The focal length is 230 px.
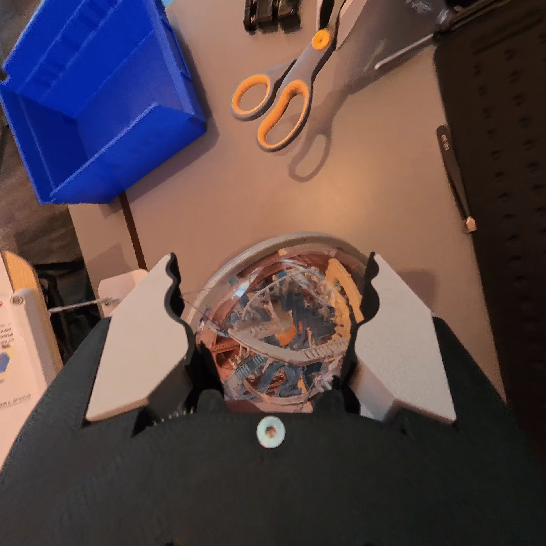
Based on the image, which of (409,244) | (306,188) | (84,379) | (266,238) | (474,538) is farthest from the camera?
(266,238)

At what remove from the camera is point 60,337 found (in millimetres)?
1179

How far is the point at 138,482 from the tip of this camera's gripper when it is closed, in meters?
0.125

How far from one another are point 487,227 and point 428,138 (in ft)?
0.383

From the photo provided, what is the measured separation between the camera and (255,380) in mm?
191

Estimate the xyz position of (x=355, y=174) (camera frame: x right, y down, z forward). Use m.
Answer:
(0.105, -0.125, 0.291)

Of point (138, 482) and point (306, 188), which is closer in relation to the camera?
point (138, 482)

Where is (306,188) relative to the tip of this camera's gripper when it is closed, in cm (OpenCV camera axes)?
(4.6, -10.0, 16.3)

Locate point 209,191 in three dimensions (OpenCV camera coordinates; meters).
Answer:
(-0.103, -0.132, 0.370)

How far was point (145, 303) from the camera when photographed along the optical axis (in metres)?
0.089

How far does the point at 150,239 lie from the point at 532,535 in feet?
1.600

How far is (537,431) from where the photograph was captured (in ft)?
0.808

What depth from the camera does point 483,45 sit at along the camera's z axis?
0.220 metres

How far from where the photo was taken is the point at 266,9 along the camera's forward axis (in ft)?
0.938

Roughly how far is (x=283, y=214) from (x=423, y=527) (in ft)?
1.050

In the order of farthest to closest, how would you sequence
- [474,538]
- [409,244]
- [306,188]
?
[306,188], [409,244], [474,538]

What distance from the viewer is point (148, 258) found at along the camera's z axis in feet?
1.435

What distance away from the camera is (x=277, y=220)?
1.102ft

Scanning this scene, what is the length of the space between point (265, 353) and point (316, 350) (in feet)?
0.131

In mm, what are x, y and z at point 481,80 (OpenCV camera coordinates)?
(204, -188, 223)

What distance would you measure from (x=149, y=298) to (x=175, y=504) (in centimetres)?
6.8

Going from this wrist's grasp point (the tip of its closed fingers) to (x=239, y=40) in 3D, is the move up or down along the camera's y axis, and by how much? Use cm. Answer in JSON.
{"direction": "up", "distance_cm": 30.9}

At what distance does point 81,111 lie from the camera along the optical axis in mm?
443

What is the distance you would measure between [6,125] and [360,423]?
2.979m

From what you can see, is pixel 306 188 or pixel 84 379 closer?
pixel 84 379

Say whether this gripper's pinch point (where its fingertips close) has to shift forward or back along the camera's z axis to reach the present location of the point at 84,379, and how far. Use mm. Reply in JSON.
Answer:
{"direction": "back", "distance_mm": 88}

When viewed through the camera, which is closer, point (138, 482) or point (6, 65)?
point (138, 482)
